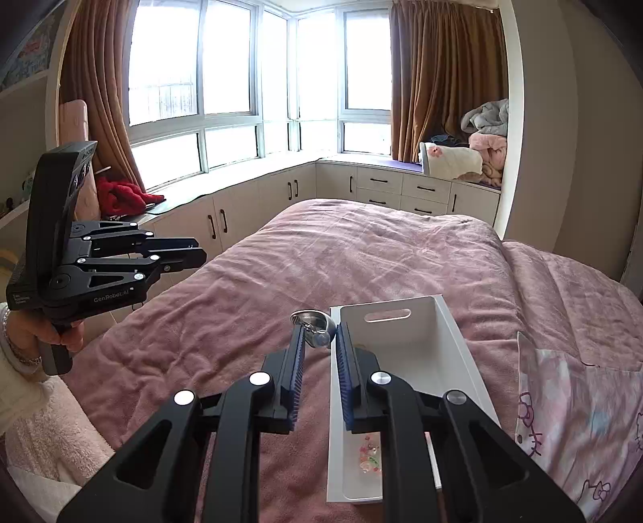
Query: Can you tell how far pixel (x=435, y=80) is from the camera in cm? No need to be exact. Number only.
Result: 142
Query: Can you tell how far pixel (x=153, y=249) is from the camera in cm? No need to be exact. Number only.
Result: 18
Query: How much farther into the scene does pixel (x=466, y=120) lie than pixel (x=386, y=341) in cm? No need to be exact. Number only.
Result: 104
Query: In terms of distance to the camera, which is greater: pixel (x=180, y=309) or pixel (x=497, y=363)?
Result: pixel (x=180, y=309)
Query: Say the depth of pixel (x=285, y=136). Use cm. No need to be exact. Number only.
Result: 247
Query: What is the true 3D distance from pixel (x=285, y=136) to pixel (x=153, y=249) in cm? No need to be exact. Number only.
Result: 272
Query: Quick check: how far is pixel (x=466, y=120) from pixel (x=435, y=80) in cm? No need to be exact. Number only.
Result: 42
